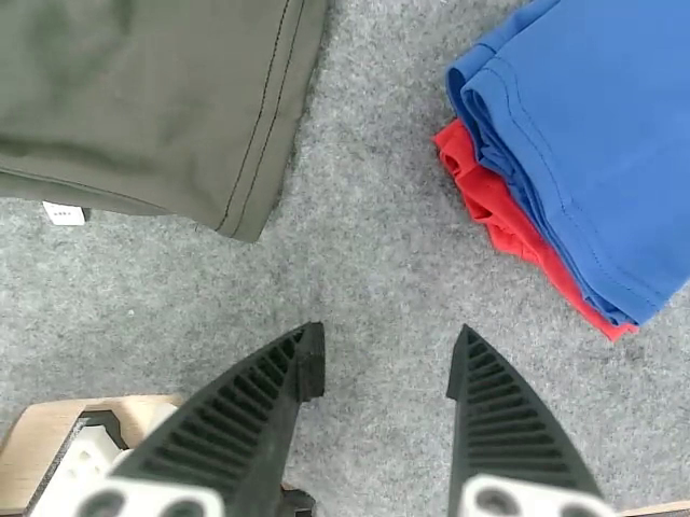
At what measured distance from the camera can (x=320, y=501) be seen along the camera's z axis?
25.3cm

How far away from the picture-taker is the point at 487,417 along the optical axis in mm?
96

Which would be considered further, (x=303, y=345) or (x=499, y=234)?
(x=499, y=234)

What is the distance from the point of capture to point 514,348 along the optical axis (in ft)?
0.879

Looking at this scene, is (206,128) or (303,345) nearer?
(303,345)

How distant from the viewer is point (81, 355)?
0.228 meters

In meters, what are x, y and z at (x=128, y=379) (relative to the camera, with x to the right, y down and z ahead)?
(-0.108, 0.058, 0.233)

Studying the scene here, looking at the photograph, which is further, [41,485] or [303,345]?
[41,485]

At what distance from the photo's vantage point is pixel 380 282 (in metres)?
0.242

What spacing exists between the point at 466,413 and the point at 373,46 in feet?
0.620

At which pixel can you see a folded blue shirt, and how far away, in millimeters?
(582, 129), 219 millimeters

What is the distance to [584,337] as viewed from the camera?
0.906ft

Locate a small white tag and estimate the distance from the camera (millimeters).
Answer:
(68, 213), 218 millimeters

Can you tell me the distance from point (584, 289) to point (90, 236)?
232 mm

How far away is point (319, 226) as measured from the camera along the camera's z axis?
0.237m

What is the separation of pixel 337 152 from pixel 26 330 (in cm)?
16.6

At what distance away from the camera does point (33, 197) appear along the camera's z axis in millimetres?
212

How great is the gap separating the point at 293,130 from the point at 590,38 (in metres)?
0.137

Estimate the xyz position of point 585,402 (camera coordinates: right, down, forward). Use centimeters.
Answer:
(13.3, 8.3, 28.3)
